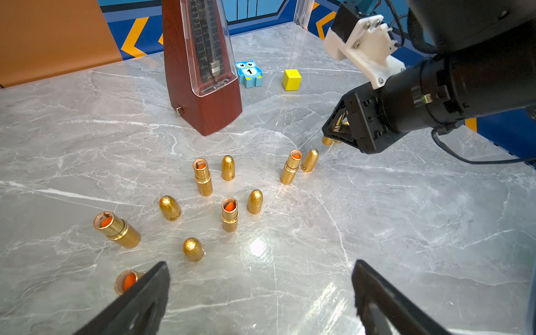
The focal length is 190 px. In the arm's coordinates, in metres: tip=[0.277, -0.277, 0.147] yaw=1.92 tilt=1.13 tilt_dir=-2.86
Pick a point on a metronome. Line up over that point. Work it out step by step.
Metronome: pixel (203, 86)
Where the gripper would land: (245, 295)
Offset right in the picture: about -0.077 m
Offset up in the picture: about 0.228 m
Picture right, in the arm's axes = (cos(yaw), sin(yaw)) = (cos(1.92), sin(1.92)) = (-0.342, 0.940)
Picture up, in the arm's axes = (-sin(yaw), cos(yaw)) = (-0.940, -0.342)
Move = offset right * picture right + offset up * picture up = -0.077 * (-0.342, 0.940) + 0.228 * (-0.940, -0.342) = (-0.188, -0.150) m
Goal = tip + move = (0.277, -0.277) + (-0.188, -0.150) = (0.089, -0.427) m
Distance to move = sqrt((-0.188)^2 + (-0.150)^2) = 0.241 m
Already lined up (within 0.02 m)? 0.241 >= 0.02, so no
